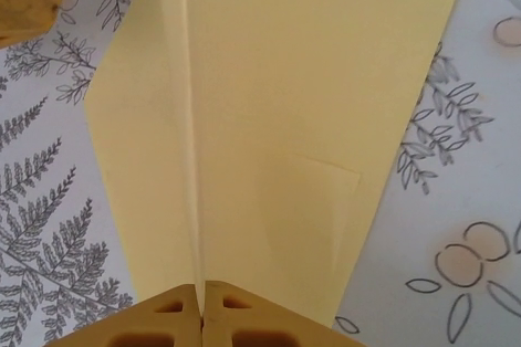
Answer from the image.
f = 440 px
Up or down in my own frame, to aim at the creased yellow paper sheet @ [251, 97]? Reply in plain English.
Per the wrist feed, pointing the jaws at the creased yellow paper sheet @ [251, 97] needs a move up.
L/R offset to the creased yellow paper sheet @ [251, 97] from the tips in cm? Reply in plain English.
Lining my fingers up with the creased yellow paper sheet @ [251, 97] takes a sideways move of 1.4 cm right.
How far to go forward till I'm level with the creased yellow paper sheet @ [251, 97] in cm? Reply in plain English.
Along the gripper's pointing direction, the creased yellow paper sheet @ [251, 97] lies ahead of the fingertips by 5.1 cm.
